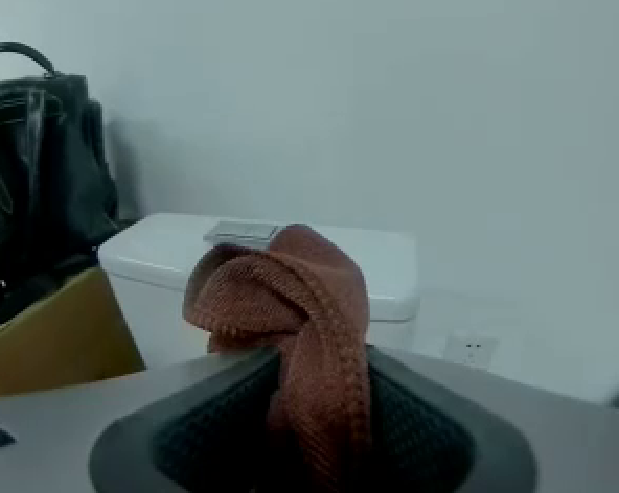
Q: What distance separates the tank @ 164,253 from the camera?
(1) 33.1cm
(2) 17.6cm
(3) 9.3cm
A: (1) 33.1cm
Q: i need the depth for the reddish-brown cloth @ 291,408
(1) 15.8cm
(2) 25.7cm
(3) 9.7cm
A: (3) 9.7cm
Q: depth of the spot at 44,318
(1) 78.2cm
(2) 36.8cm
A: (2) 36.8cm
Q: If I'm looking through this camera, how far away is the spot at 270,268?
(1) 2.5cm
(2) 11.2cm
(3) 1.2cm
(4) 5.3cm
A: (2) 11.2cm
